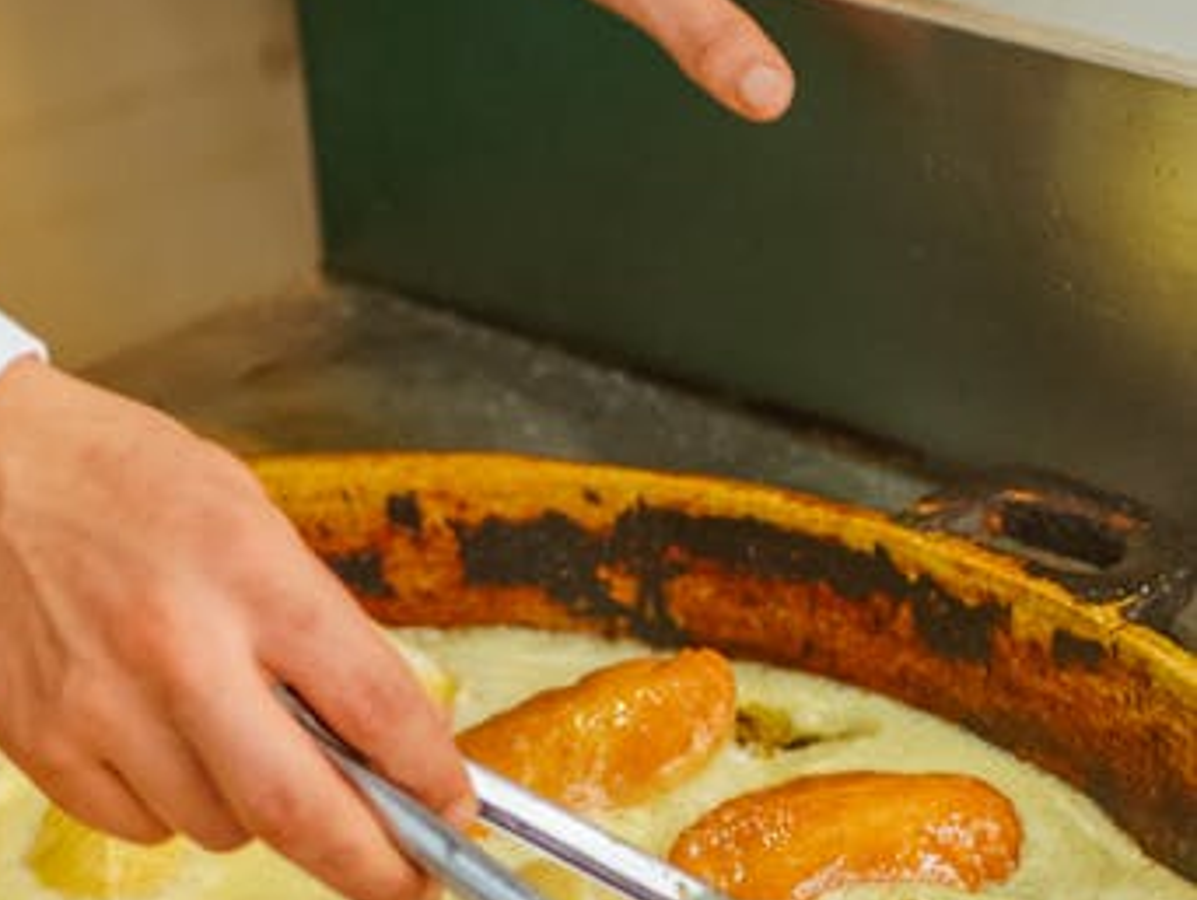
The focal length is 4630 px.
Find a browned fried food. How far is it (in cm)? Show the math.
Location: (852, 835)
Endpoints: (670, 852), (1020, 821)
Size in pixels = √((1020 - 670)² + (852 - 821)²) = 351 px
Actual size ≈ 9.3 cm
Depth = focal length · actual size / size in pixels = 4630 · 9.3 / 351 = 122.7 cm
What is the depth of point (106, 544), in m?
1.01
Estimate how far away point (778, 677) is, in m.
1.33
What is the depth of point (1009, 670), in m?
1.26
